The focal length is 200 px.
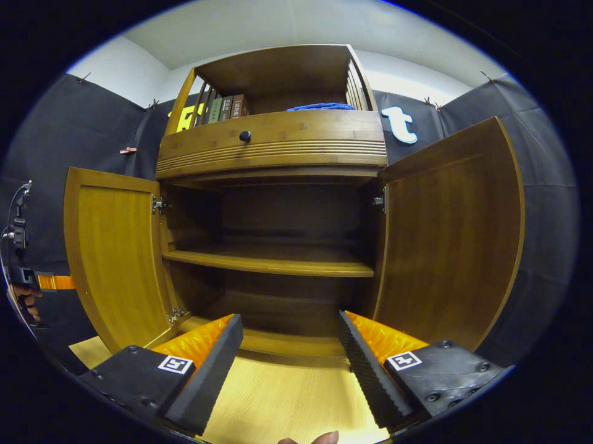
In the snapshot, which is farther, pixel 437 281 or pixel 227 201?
pixel 227 201

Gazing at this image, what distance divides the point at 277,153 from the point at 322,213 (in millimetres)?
380

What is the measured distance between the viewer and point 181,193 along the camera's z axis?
0.503 metres

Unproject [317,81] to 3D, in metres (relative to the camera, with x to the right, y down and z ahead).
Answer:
(0.098, -0.679, 0.637)

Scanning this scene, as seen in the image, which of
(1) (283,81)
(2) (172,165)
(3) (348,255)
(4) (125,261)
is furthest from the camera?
(1) (283,81)

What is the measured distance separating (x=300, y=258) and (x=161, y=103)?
1.306m

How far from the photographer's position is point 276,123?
370 millimetres

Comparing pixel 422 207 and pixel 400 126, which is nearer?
pixel 422 207

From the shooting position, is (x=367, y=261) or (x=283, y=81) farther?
(x=283, y=81)

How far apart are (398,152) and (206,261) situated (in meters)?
1.032

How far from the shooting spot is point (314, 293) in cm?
74.3

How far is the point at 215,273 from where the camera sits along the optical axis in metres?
0.705

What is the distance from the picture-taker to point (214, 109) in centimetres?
62.6

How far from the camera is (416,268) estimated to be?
9.07 inches

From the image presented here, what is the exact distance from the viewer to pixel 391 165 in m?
0.294

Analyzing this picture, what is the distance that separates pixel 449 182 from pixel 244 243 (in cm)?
61.9

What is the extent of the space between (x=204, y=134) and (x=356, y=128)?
0.340m

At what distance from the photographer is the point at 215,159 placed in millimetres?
381

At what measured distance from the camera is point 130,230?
1.056 ft

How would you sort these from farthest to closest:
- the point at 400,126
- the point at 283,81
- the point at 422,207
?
1. the point at 400,126
2. the point at 283,81
3. the point at 422,207

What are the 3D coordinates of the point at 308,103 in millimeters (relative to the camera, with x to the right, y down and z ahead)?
(62, -609, 743)

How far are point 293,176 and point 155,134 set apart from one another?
984mm

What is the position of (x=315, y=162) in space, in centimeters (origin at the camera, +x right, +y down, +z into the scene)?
(3.7, -12.8, 35.8)
